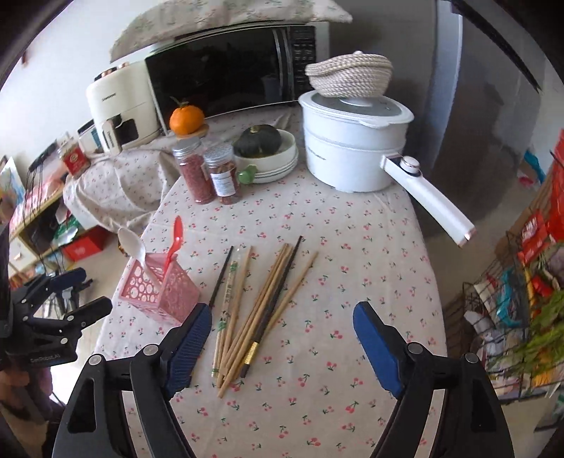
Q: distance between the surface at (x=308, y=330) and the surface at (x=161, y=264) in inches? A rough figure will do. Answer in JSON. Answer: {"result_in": 9}
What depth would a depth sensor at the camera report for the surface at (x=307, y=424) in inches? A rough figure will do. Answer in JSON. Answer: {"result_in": 8}
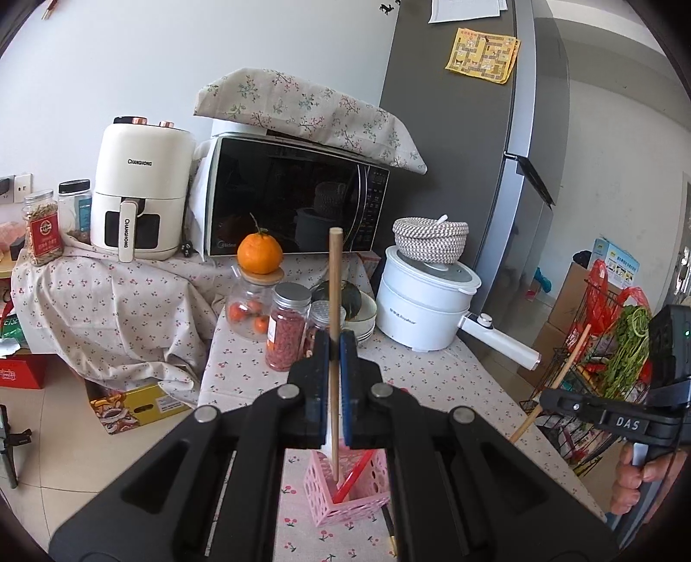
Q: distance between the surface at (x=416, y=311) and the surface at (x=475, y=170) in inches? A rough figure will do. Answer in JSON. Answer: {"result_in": 18}
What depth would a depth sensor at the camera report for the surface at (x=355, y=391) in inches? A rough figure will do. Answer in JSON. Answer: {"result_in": 3}
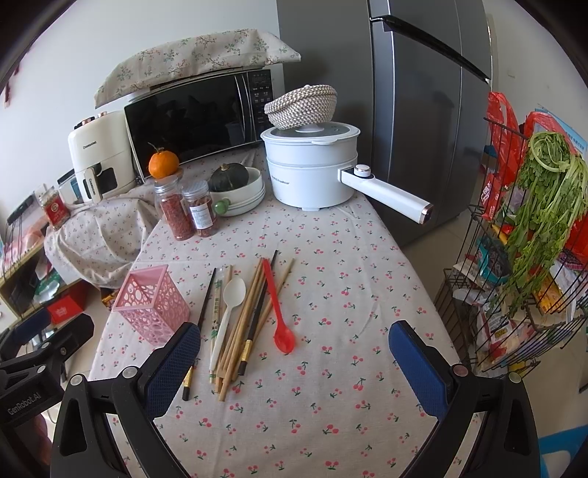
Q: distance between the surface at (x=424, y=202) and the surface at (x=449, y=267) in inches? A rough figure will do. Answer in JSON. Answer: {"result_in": 23}
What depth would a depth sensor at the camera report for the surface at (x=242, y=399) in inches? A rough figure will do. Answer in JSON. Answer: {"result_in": 9}
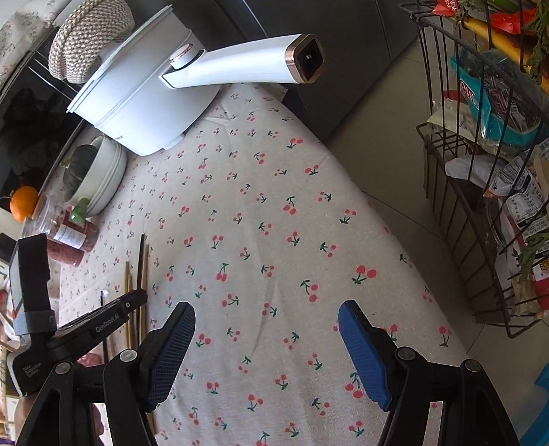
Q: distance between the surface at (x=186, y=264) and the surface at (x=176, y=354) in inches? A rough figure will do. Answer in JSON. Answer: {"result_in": 7}
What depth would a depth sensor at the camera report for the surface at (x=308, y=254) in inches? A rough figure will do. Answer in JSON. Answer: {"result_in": 7}
